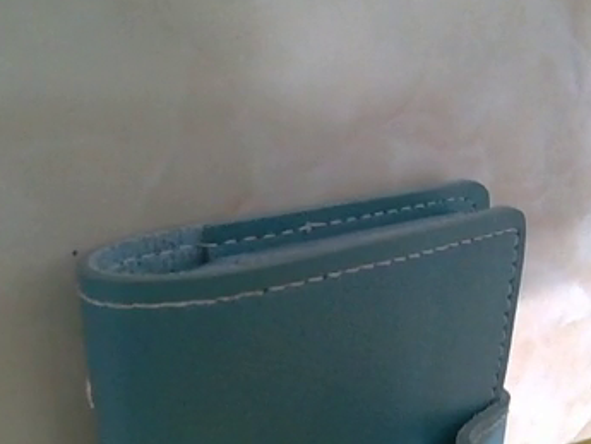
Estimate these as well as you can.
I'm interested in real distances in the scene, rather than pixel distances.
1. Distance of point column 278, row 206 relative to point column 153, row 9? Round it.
approximately 3 cm
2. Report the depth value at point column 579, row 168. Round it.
approximately 15 cm
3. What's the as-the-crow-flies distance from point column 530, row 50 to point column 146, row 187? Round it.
approximately 8 cm
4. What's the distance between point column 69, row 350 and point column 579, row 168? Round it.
approximately 12 cm
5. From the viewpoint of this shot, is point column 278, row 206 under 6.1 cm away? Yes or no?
no
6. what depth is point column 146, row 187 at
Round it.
approximately 9 cm
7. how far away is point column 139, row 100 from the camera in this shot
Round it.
approximately 9 cm
